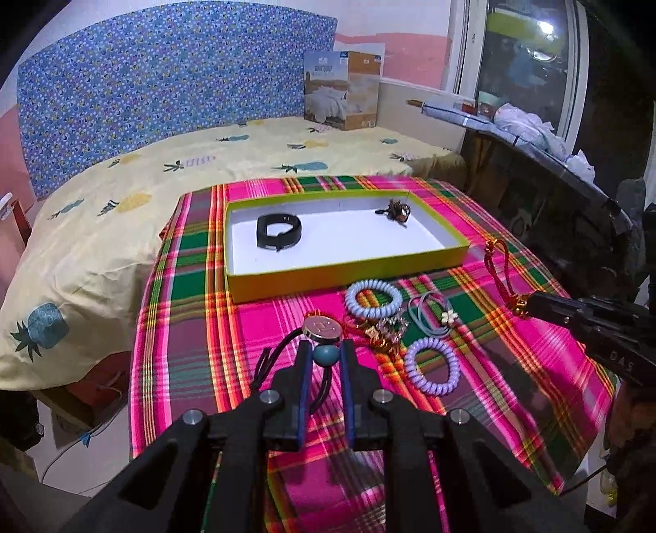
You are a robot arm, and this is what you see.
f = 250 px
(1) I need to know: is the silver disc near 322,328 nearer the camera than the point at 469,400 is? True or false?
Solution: True.
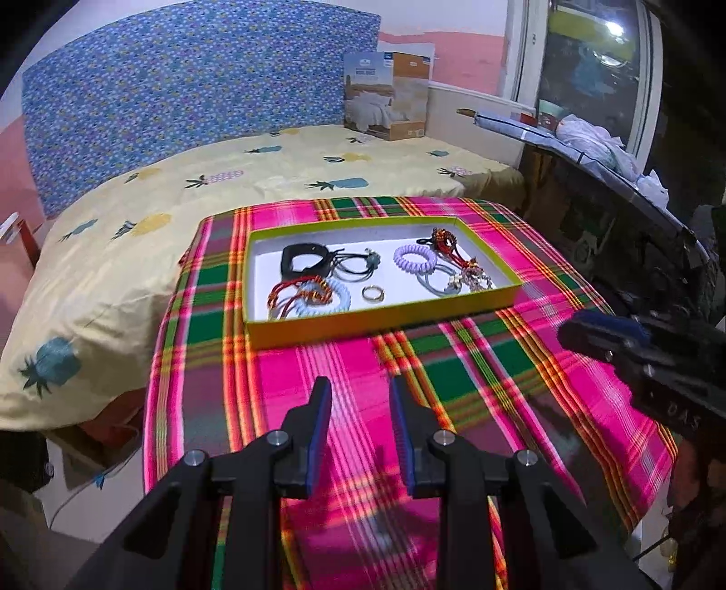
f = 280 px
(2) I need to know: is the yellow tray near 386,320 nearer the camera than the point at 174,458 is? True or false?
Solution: False.
